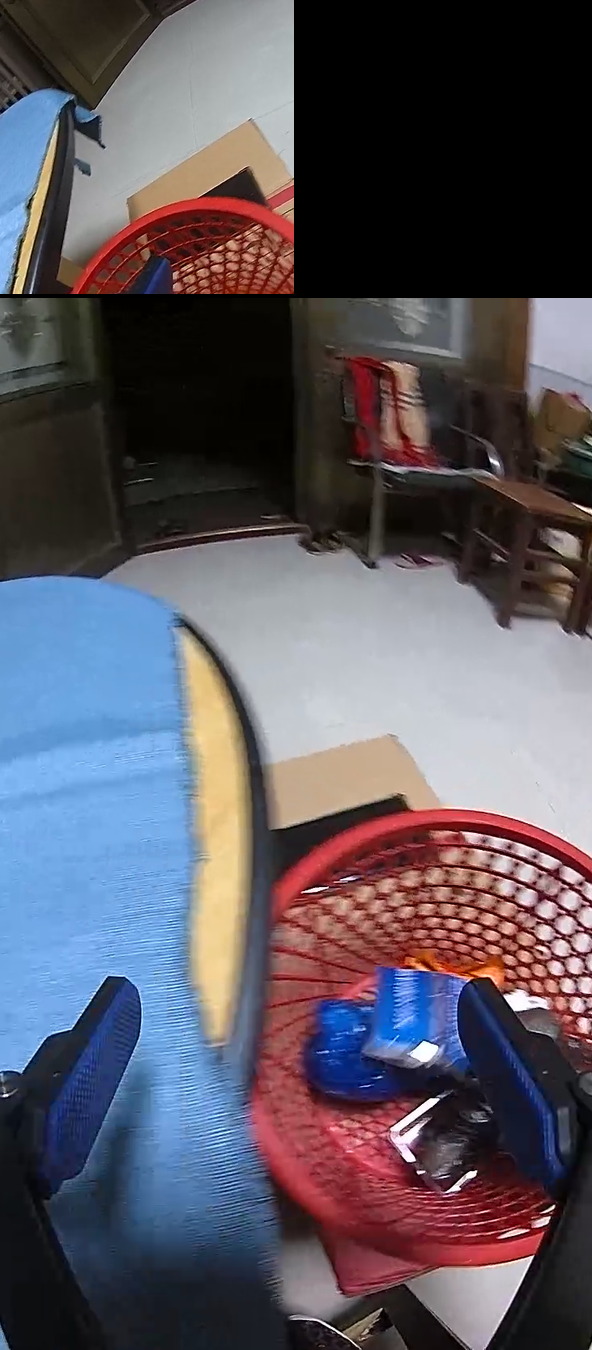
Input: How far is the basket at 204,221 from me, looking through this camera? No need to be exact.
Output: 25 cm
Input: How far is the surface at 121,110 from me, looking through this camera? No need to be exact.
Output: 181 cm
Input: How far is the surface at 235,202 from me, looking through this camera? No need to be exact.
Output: 23 cm
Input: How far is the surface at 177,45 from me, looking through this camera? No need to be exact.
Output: 196 cm
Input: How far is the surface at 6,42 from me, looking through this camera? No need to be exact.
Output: 200 cm
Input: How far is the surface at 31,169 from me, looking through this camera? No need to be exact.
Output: 39 cm
